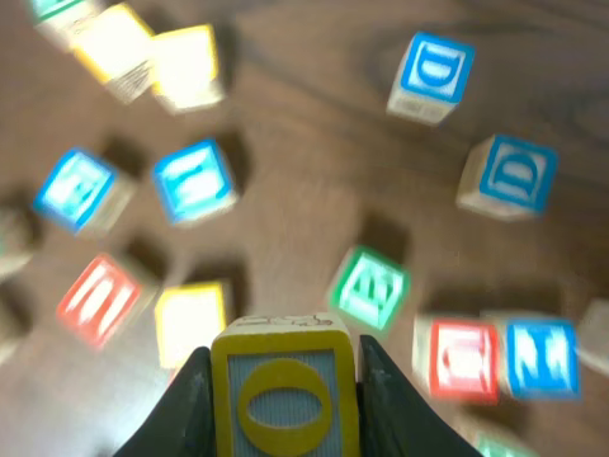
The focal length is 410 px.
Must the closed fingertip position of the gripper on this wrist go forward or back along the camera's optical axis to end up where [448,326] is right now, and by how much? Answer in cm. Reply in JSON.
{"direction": "forward", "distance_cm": 10.1}

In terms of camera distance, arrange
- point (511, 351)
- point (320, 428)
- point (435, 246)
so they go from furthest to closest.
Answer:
point (435, 246) > point (511, 351) > point (320, 428)

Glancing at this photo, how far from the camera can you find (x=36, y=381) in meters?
0.22

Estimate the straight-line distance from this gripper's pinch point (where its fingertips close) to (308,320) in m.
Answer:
0.02

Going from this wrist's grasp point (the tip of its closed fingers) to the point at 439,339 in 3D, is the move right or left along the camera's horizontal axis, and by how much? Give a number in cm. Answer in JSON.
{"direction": "right", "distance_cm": 7.0}

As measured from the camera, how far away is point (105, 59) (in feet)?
0.67

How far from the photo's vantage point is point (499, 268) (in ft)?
0.75

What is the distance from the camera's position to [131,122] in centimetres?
23.2

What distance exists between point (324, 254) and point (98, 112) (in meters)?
0.15

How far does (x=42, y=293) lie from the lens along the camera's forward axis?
0.23 meters

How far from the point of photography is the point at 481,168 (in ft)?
0.67

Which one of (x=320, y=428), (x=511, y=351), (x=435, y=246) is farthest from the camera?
(x=435, y=246)

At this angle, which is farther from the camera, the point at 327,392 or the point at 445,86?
the point at 445,86

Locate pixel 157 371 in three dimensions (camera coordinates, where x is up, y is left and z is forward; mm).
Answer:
(-79, 82, 223)

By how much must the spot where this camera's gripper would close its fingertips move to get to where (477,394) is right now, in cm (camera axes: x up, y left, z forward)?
(-4.1, -8.7, 9.9)

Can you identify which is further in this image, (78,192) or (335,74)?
(335,74)

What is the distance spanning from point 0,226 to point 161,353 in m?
0.11

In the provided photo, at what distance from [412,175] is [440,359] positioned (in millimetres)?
96

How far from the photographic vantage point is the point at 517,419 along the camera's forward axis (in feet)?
0.73

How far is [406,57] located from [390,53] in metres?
0.03

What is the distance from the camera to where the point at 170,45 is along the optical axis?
8.02 inches

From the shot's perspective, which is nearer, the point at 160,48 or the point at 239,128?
the point at 160,48

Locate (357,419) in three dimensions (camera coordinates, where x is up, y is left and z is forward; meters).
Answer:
(-0.038, -0.010, 0.083)

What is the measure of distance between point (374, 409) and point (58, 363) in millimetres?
219

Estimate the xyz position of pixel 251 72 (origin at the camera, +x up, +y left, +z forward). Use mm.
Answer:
(89, 30, 234)

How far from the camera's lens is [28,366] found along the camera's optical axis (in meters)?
0.22

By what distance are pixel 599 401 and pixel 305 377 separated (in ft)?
0.70
